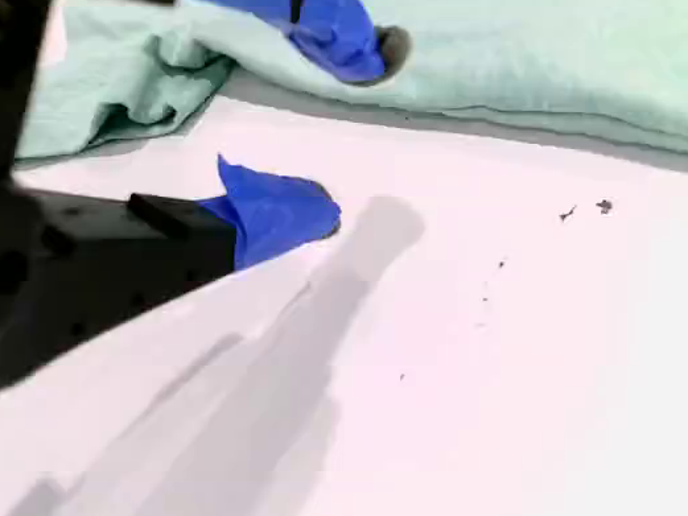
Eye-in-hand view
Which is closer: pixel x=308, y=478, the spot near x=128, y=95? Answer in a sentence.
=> Between pixel x=308, y=478 and the spot near x=128, y=95, the lens is nearest to pixel x=308, y=478.
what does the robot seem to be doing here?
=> handling a piece of cloth, maybe folding it
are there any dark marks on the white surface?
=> yes, there are a few small dark marks on it.
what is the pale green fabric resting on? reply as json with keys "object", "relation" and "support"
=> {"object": "pale green fabric", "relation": "on", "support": "white surface"}
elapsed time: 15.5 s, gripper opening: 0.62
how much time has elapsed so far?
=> 15.5 s have elapsed.
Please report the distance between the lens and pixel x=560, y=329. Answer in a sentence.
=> The estimated depth of pixel x=560, y=329 from the camera is 12.9 cm.
